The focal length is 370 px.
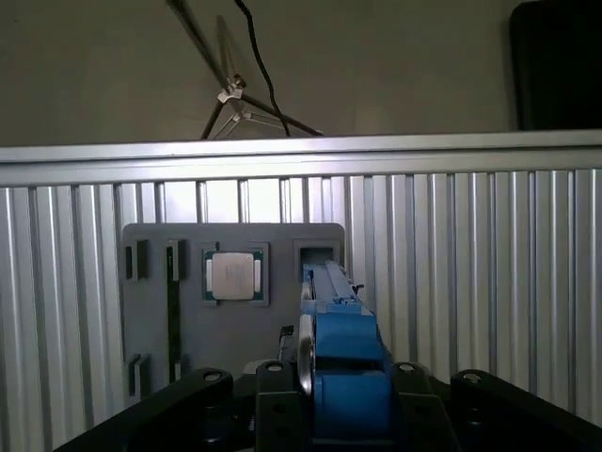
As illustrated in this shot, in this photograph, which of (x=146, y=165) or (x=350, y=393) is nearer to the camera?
(x=350, y=393)

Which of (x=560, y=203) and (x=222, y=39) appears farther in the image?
(x=222, y=39)

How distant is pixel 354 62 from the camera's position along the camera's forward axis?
1188 mm

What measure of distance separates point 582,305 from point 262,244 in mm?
320

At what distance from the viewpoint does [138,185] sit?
13.94 inches

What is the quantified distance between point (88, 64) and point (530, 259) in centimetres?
133.8

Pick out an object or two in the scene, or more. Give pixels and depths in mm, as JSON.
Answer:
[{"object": "tray", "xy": [282, 311], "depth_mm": 348}, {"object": "small square silver chip", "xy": [233, 275], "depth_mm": 338}]

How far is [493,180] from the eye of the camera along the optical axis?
1.194 feet

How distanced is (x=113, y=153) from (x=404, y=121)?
3.335 ft

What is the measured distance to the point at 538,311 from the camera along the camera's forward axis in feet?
1.189

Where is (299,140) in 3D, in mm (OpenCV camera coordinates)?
(-1, -86, 356)

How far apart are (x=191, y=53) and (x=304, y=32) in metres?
0.368

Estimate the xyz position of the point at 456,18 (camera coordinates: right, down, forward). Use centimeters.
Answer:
(50.9, -69.4, 120.3)

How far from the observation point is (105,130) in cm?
117.0

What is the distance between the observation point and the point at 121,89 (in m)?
1.175

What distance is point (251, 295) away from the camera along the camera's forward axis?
0.339 m

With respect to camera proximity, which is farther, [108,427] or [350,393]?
[350,393]

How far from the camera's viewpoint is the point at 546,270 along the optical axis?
0.363 m
